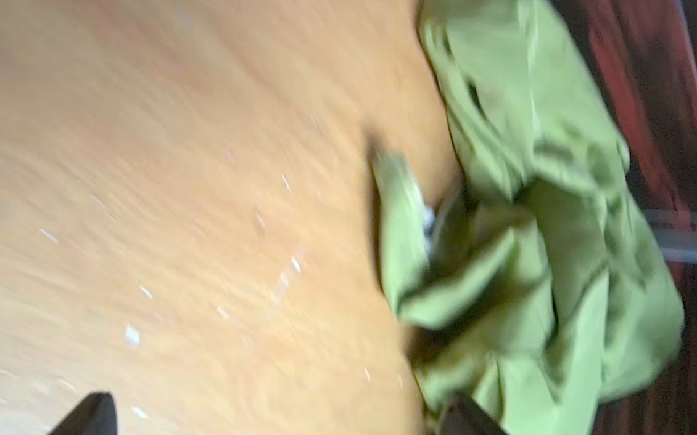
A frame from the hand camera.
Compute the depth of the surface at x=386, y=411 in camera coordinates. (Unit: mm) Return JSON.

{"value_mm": 366}

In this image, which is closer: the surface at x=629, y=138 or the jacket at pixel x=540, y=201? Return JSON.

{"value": "jacket at pixel x=540, y=201"}

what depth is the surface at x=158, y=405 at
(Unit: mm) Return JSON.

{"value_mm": 215}

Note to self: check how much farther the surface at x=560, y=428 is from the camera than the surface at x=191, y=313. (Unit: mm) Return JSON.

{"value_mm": 137}

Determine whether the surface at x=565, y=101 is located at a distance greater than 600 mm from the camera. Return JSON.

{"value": false}

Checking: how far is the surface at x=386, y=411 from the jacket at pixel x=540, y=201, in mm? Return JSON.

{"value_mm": 223}

